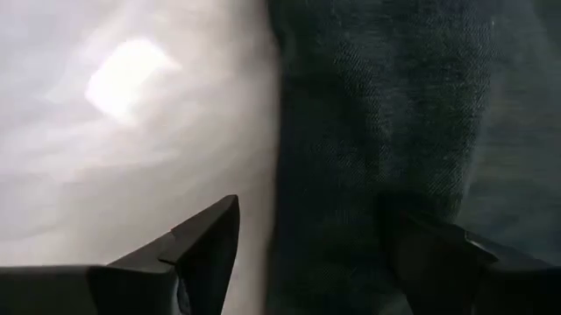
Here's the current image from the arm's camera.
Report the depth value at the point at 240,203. About 13.9 cm.
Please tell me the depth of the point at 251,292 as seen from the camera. About 14.6 cm.
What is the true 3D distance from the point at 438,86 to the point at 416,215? About 4.7 cm.
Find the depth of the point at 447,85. About 9.8 cm.
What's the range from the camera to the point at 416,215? About 8.5 cm.
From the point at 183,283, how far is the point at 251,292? About 9.5 cm.
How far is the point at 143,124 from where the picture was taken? About 12.2 cm.
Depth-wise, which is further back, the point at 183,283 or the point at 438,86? The point at 438,86.
